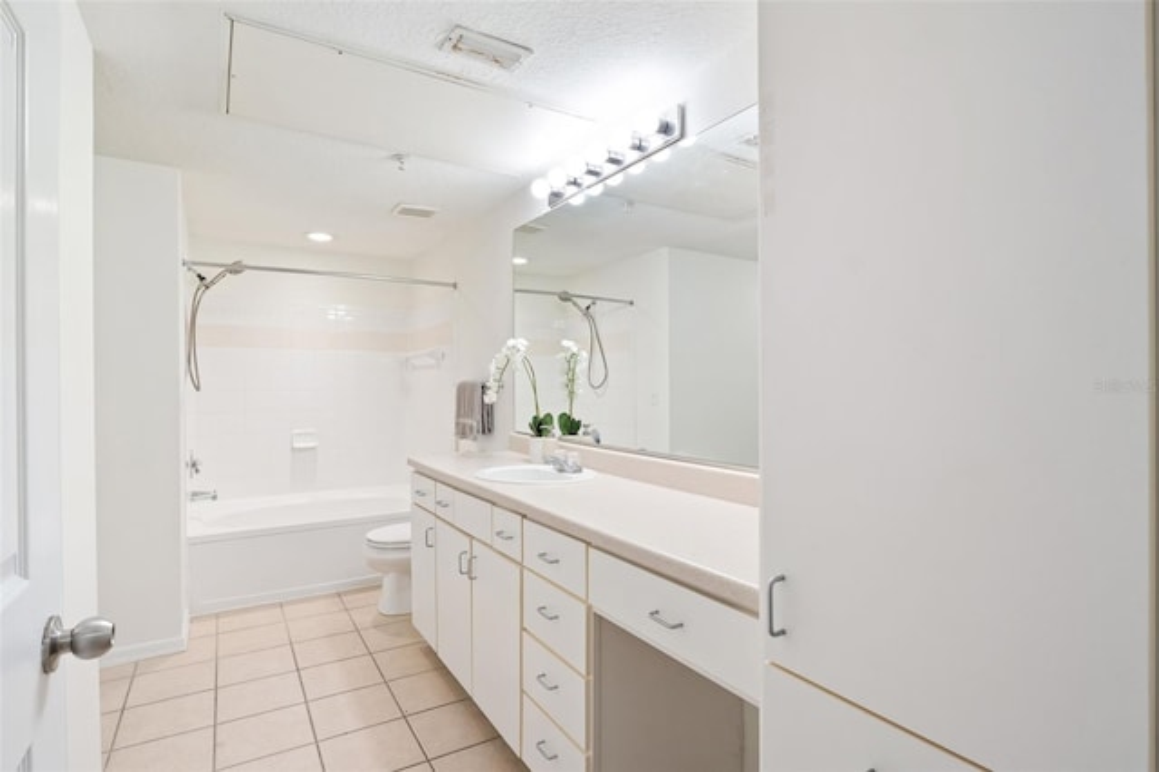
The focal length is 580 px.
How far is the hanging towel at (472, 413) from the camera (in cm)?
328.5
